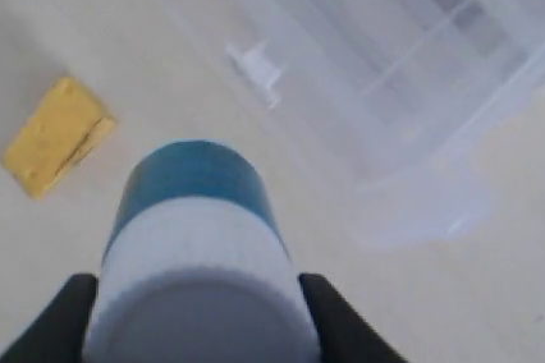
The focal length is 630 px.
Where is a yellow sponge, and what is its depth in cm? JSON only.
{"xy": [71, 120], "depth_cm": 35.7}
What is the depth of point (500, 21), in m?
0.287
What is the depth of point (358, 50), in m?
0.376
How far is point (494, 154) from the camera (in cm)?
45.3
